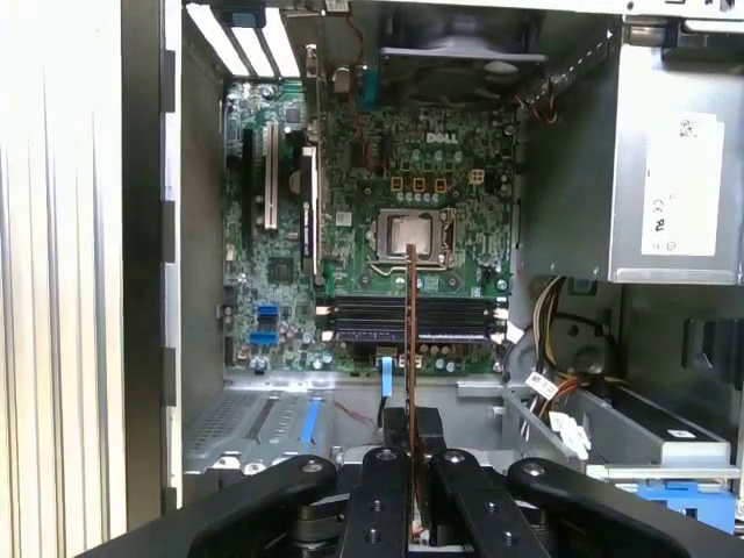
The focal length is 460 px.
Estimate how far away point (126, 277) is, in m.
0.24
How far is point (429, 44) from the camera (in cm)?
24.9
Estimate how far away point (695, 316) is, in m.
0.30
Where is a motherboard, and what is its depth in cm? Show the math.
Location: (337, 185)
Edge pixels: (224, 226), (510, 233)
Size in the image = √((510 - 224)² + (233 - 226)²) = 286 px
Actual size ≈ 24.5 cm
Distance from the camera = focal length × actual size / size in the image = 460 × 24.5 / 286 = 39.4 cm
